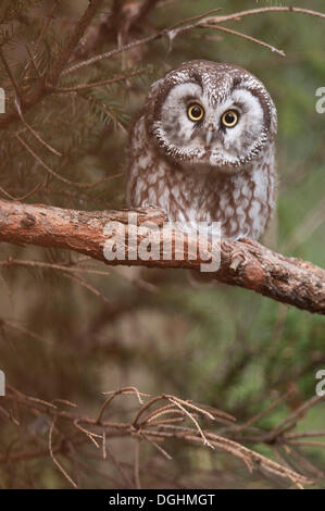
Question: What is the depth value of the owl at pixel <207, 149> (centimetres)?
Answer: approx. 66.3 centimetres

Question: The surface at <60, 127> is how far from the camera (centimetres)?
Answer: approx. 65.2 centimetres

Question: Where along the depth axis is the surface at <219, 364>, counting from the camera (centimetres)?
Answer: approx. 82.7 centimetres

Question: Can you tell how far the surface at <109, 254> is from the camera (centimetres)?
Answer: approx. 60.0 centimetres

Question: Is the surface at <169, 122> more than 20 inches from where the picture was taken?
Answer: yes

